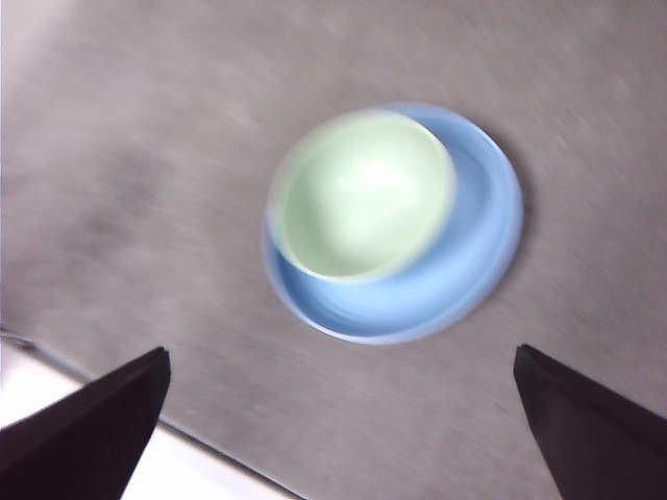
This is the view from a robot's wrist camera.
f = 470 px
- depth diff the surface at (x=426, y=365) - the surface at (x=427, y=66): -8.6 centimeters.
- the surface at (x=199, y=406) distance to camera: 39.7 centimeters.
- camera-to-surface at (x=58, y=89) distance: 63.8 centimeters.
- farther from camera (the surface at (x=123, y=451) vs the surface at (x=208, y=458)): The surface at (x=208, y=458).
